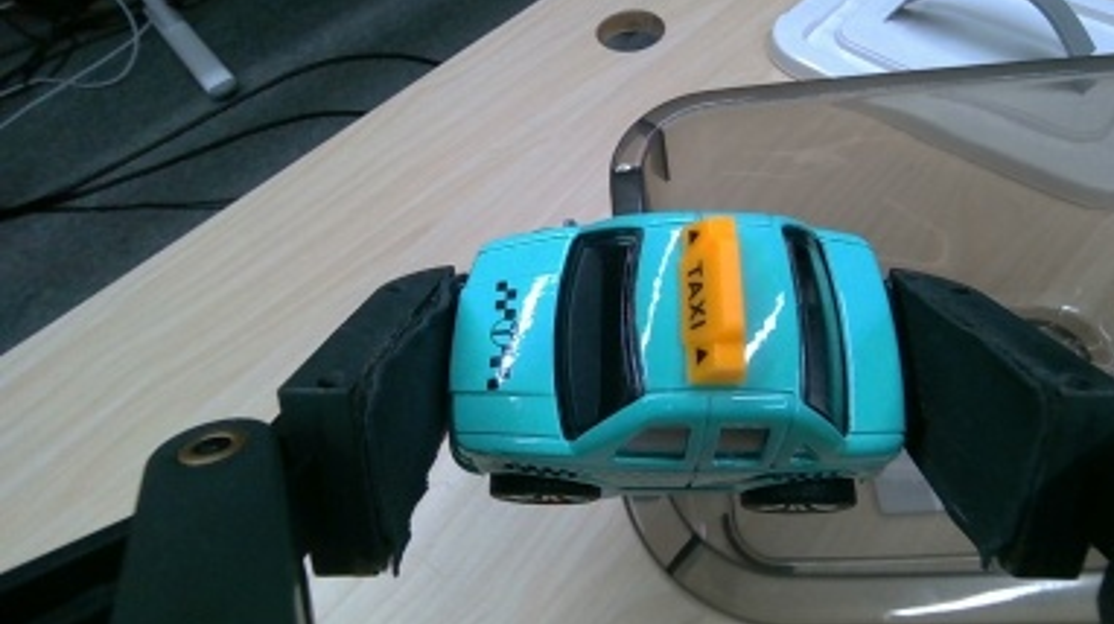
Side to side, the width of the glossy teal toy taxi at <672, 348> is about 3.3 cm.
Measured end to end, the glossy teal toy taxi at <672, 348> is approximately 5.4 cm.
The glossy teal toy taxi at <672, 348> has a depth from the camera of 6.7 cm.
